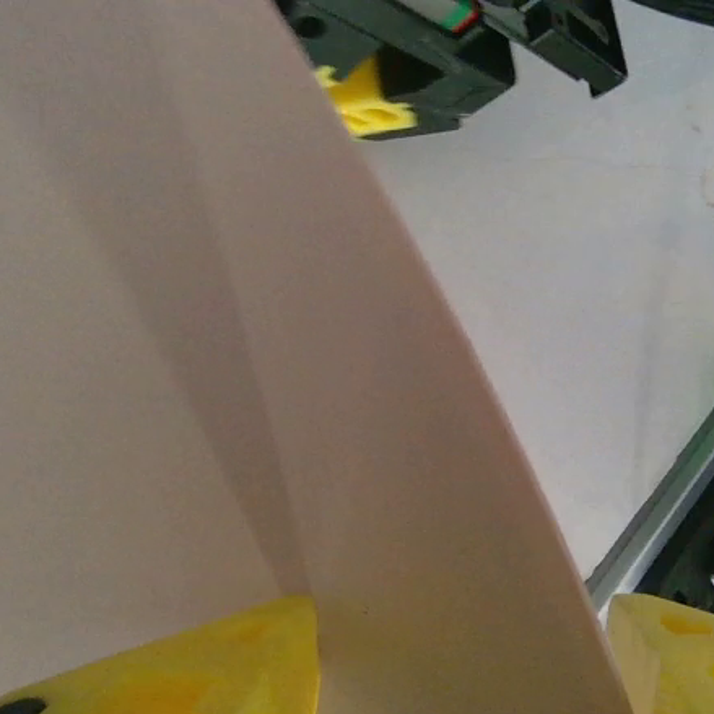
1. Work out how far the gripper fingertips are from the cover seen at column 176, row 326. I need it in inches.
2.5 inches.
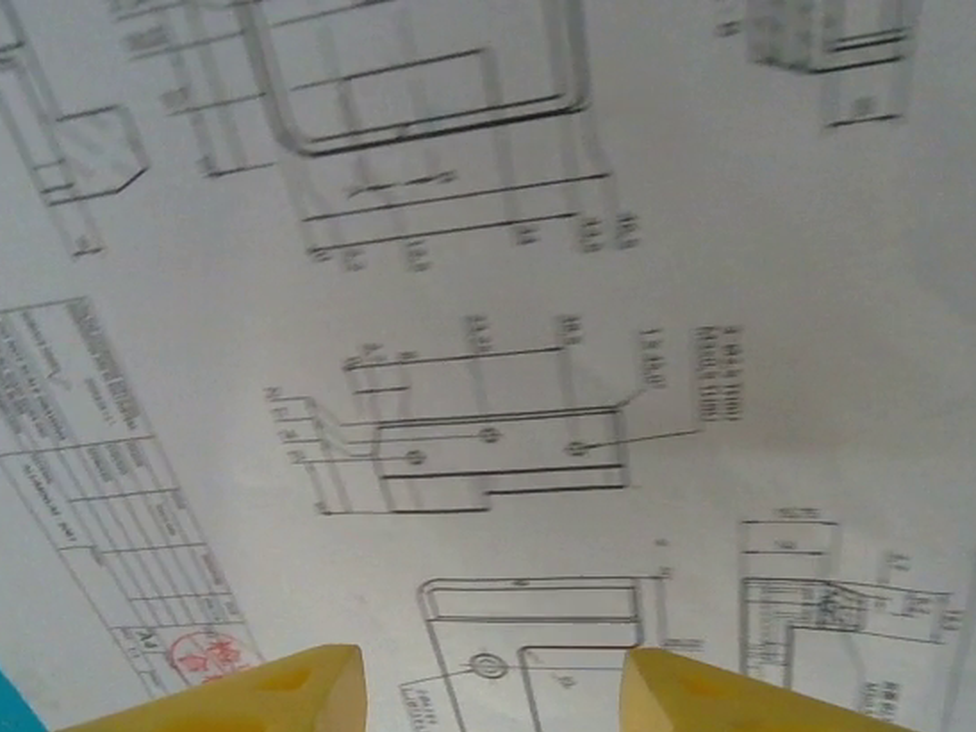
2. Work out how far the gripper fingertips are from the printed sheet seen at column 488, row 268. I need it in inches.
2.2 inches.
